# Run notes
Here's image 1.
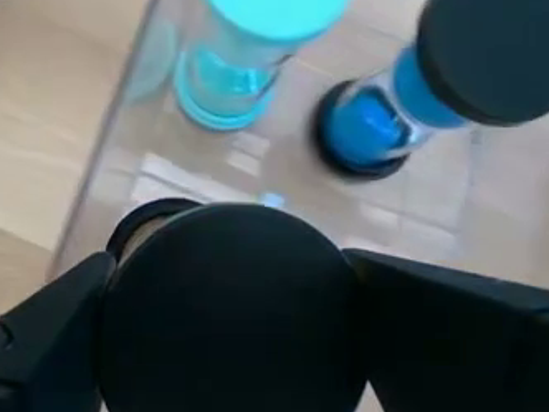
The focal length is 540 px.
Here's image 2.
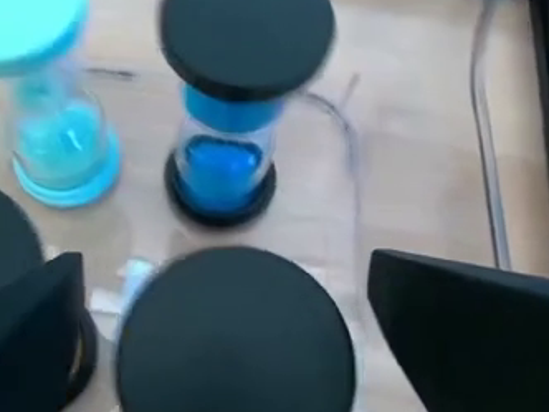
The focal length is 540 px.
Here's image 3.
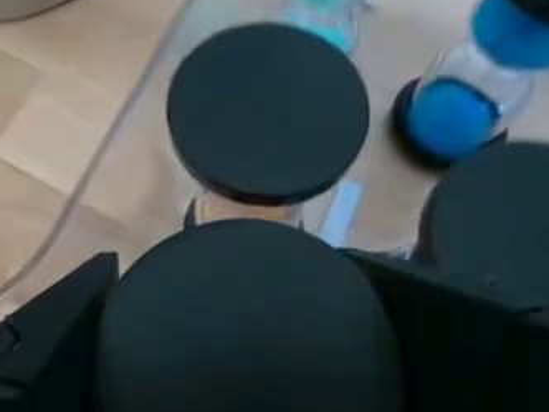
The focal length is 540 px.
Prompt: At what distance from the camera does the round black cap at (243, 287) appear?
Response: Depth: 3.3 inches.

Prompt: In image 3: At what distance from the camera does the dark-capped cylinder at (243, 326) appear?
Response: About 3.2 inches.

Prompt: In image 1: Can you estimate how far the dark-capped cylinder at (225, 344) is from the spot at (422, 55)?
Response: The distance is about 4.1 inches.

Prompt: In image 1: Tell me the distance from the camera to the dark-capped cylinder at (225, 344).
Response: Estimated at 3.6 inches.

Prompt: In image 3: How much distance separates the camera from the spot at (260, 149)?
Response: 4.7 inches, roughly.

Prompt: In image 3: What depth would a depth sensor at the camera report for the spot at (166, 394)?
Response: It's about 3.0 inches away.

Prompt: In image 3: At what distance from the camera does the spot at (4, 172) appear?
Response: Its depth is about 8.6 inches.

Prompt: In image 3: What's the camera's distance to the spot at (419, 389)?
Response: I'd estimate 3.2 inches.

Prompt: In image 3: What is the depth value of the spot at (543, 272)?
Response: About 4.6 inches.

